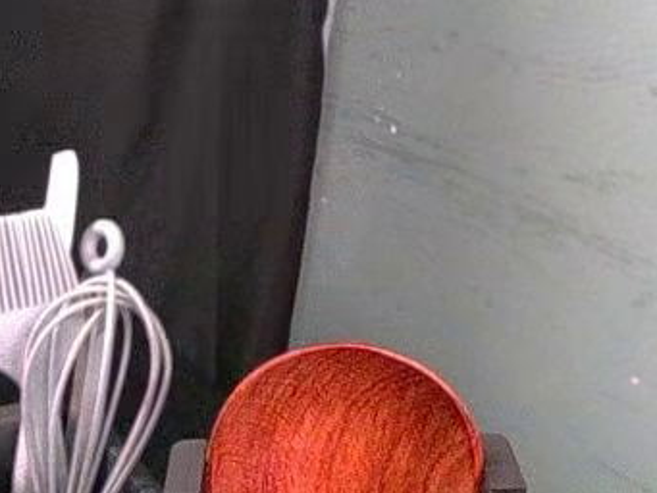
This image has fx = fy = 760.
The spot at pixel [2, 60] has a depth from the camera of 30in.
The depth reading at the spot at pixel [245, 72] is 35in.
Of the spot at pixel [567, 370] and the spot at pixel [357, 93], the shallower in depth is the spot at pixel [567, 370].
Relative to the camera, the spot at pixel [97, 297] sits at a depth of 9in.
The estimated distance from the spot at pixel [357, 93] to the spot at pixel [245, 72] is 5in.
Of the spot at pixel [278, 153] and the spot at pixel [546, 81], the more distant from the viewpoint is the spot at pixel [278, 153].
